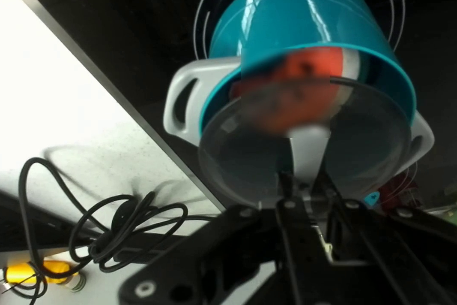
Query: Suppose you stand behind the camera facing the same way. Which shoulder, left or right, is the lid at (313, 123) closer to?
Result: right
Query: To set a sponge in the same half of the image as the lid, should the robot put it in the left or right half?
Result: right
